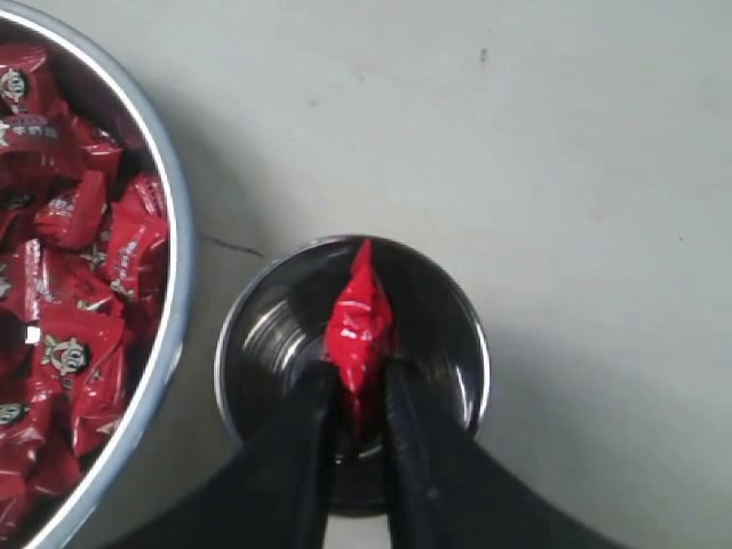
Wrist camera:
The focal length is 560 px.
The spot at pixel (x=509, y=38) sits 0.263 m from the camera.
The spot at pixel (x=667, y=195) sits 0.240 m from the camera.
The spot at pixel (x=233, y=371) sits 0.138 m from the camera.
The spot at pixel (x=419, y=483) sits 0.074 m from the camera.
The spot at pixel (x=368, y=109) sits 0.248 m from the camera.
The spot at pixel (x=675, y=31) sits 0.268 m from the camera.
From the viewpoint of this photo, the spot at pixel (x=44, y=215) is 0.201 m away.
